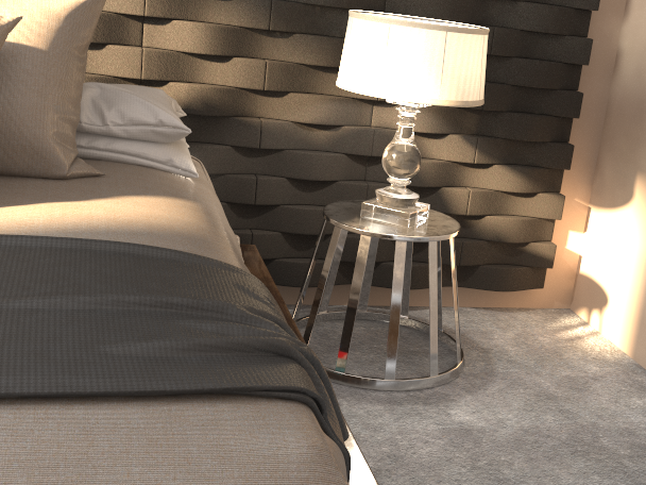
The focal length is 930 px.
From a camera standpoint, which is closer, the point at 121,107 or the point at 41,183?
the point at 41,183

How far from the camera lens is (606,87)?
356 cm

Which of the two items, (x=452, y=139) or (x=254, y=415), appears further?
(x=452, y=139)

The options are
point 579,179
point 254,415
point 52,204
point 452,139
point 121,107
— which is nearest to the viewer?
point 254,415

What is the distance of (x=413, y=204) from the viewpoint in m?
2.96

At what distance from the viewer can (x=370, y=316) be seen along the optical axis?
3.44 metres

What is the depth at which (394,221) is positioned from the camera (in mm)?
2925

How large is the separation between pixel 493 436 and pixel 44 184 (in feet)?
4.53

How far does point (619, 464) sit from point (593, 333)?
107 centimetres

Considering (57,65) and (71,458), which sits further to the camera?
(57,65)

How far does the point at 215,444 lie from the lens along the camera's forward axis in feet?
4.27

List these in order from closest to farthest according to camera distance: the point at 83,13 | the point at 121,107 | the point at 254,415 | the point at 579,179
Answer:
the point at 254,415 → the point at 83,13 → the point at 121,107 → the point at 579,179

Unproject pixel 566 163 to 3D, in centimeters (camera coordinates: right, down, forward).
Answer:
(93, -30, 351)

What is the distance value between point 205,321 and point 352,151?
1.81 metres

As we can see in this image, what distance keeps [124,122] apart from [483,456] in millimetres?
1360

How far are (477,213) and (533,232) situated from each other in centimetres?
26

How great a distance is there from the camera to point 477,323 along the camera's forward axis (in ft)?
11.6

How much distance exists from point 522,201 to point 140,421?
249 centimetres

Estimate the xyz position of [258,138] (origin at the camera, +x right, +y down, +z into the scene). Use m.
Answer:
(-0.22, -0.35, 3.23)

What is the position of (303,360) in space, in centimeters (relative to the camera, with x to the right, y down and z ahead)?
(-3, 20, 158)

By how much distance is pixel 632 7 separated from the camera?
3422 millimetres

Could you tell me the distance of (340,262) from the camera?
3462 millimetres

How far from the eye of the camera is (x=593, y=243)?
11.9ft
